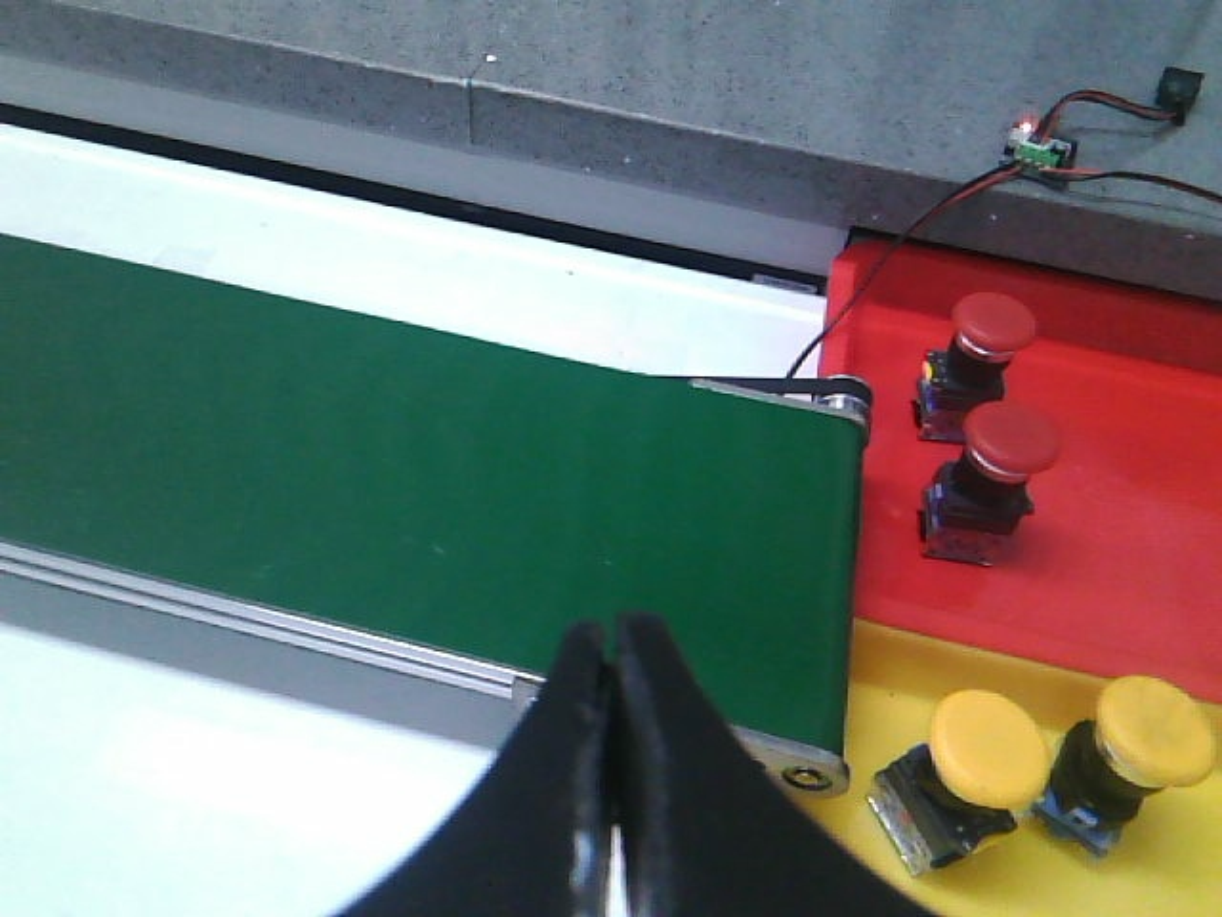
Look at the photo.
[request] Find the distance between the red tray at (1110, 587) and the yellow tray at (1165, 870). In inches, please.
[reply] Just about 4.8 inches.
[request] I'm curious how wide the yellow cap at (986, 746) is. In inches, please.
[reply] About 1.4 inches, judging by the image.
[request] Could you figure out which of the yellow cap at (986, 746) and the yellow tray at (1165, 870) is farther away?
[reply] The yellow tray is farther.
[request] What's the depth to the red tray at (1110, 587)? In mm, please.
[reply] The red tray at (1110, 587) sits about 429 millimetres away.
